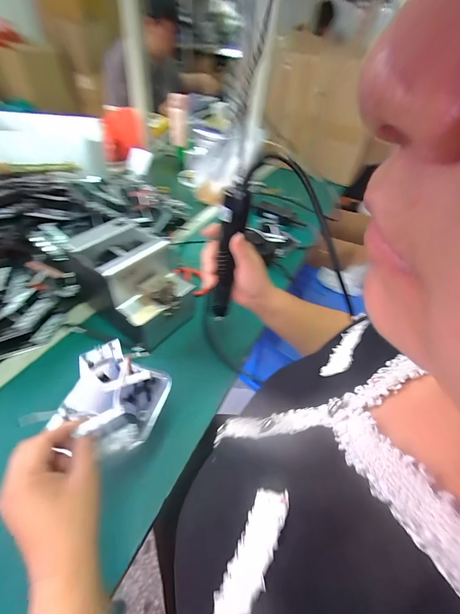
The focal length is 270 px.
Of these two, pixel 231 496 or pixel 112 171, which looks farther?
pixel 112 171

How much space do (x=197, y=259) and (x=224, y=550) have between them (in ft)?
1.981

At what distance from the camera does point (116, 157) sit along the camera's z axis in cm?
106.8

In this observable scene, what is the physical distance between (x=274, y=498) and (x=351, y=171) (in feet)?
4.573

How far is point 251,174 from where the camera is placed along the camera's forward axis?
118.4 cm

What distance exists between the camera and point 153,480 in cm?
35.5

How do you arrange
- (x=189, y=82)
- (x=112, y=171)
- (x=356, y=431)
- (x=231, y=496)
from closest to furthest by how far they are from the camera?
(x=356, y=431) < (x=231, y=496) < (x=112, y=171) < (x=189, y=82)

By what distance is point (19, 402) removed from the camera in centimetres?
41.8

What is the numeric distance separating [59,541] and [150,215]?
0.630 metres

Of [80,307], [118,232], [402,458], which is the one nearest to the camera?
[402,458]

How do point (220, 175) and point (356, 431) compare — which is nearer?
point (356, 431)

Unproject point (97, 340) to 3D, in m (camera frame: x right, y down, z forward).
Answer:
(-0.237, 0.060, 0.480)

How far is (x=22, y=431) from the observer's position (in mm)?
412

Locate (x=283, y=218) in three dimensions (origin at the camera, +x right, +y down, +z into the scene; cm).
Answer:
(16.0, -26.4, 80.6)

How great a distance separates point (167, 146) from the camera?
3.809 ft

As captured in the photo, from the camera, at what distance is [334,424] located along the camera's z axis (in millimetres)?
183

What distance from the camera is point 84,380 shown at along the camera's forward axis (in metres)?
0.360

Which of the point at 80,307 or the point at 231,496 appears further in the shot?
the point at 80,307

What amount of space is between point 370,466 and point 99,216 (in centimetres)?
65.3

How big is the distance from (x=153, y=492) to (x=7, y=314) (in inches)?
14.23

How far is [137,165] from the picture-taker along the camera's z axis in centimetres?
87.7

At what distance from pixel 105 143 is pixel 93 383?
100.3cm

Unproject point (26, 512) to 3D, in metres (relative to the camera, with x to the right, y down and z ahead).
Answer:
(-0.164, 0.166, 0.217)
